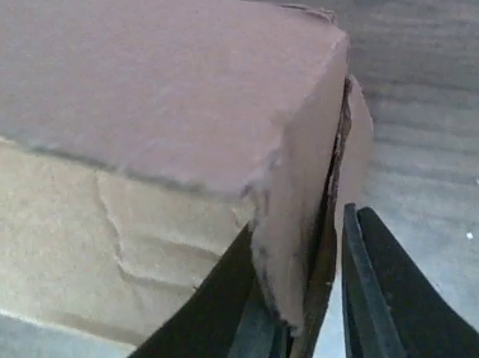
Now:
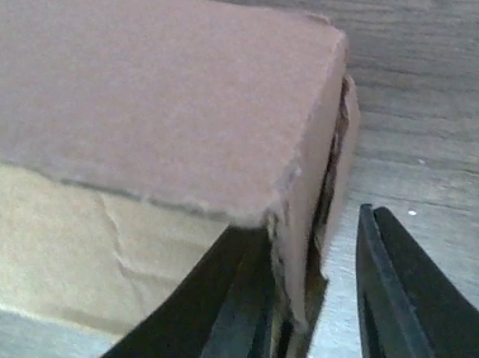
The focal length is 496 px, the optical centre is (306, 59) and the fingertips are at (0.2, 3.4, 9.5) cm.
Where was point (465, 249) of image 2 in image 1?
out of view
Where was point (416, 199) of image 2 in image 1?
[473, 220]
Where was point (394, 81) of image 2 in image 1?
[448, 98]
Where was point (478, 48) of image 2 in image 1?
out of view
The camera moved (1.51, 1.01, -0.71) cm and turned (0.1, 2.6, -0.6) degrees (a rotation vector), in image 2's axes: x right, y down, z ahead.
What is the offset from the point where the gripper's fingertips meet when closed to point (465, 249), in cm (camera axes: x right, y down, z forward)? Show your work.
Same point in image 1: out of view, so can't triangulate
Depth by eye ≈ 25.8 cm
Right of the camera = (x - centre x) × depth / focal length = (465 - 306) × 25.8 / 496 = 8.3 cm
Down from the camera = (y - centre y) × depth / focal length = (249 - 59) × 25.8 / 496 = 9.9 cm
Offset = (right, down, depth) - fingertips = (8.3, 9.9, 25.8) - (0.2, 3.4, 9.5) = (8.1, 6.5, 16.3) cm
Between the fingers? no
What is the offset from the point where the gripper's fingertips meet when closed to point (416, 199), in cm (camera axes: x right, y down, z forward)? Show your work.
Same point in image 1: (473, 220)
Lens distortion: small
With the camera's turn undone = (473, 220) rotated by (-0.1, -2.6, 0.6) degrees = (447, 220)
Disparity in x = 447 - 416 = 31 px
Pixels from centre = 447 - 306 = 141 px
Depth = (focal length × move right - pixels from centre × move ahead) / disparity = (496 × 1.51 - 141 × (-0.71)) / 31 = (748.96 - (-100.11)) / 31 = 849.07 / 31 = 27.4 cm
Right of the camera = (x - centre x) × depth / focal length = (416 - 306) × 27.4 / 496 = 6.1 cm
Down from the camera = (y - centre y) × depth / focal length = (199 - 59) × 27.4 / 496 = 7.7 cm
Offset = (right, down, depth) - fingertips = (6.1, 7.7, 27.4) - (0.2, 3.4, 9.5) = (5.9, 4.3, 17.9) cm
Between the fingers? no
